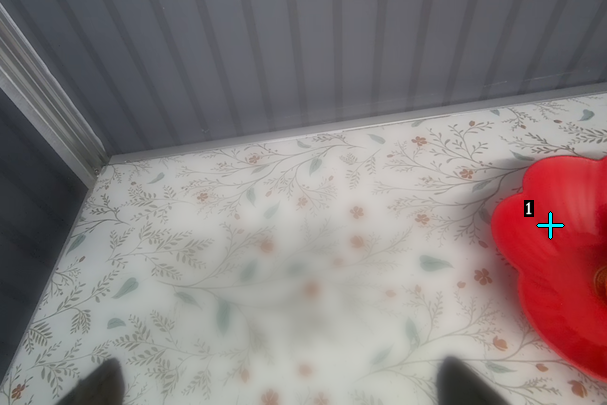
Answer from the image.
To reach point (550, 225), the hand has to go right.
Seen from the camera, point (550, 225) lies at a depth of 32.5 cm.
